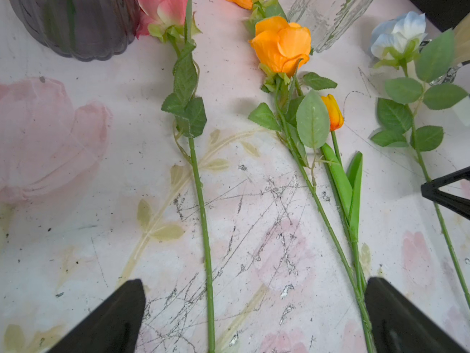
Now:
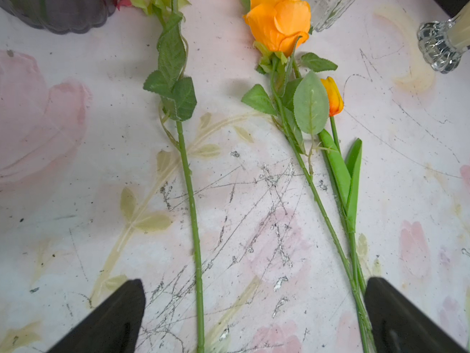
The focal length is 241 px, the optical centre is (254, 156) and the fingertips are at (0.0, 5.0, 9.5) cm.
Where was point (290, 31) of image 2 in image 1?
[292, 54]
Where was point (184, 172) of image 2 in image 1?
[195, 184]
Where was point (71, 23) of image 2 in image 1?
[95, 51]
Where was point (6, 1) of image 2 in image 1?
[41, 34]
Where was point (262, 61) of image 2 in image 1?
[266, 81]
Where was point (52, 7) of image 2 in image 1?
[80, 38]
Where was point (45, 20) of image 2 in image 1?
[73, 50]
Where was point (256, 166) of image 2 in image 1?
[262, 179]
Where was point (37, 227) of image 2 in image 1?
[62, 236]
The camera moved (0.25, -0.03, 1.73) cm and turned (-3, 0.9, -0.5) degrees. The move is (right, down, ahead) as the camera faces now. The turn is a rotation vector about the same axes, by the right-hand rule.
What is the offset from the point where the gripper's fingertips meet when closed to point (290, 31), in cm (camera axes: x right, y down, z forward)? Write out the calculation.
Match in image 1: (292, 54)
Lens distortion: small
Without the rotation = (292, 54) rotated by (3, -0.9, 0.5) degrees = (290, 39)
Disparity in y = 39 − 31 = 8 px, too small to triangulate
Depth by eye ≈ 24.9 cm
Right of the camera ≈ 3.7 cm
Down from the camera ≈ -12.0 cm
Offset = (right, down, depth) − fingertips = (3.7, -12.0, 24.9) − (0.0, 5.0, 9.5) = (3.7, -17.0, 15.4) cm
If I closed now, would that point be between the fingertips? no
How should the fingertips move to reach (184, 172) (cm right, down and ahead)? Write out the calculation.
Match in image 1: (195, 184)
Lens distortion: small
Without the rotation = (195, 184) rotated by (3, -0.9, 0.5) degrees = (191, 171)
Disparity in x = 191 − 184 = 7 px, too small to triangulate
Depth by eye ≈ 23.1 cm
Right of the camera = (x − centre x) × depth ÷ focal length = (184 − 254) × 23.1 ÷ 241 = -6.7 cm
Down from the camera = (y − centre y) × depth ÷ focal length = (172 − 156) × 23.1 ÷ 241 = 1.5 cm
Offset = (right, down, depth) − fingertips = (-6.7, 1.5, 23.1) − (0.0, 5.0, 9.5) = (-6.7, -3.5, 13.6) cm
If I closed now, would that point be between the fingertips? no
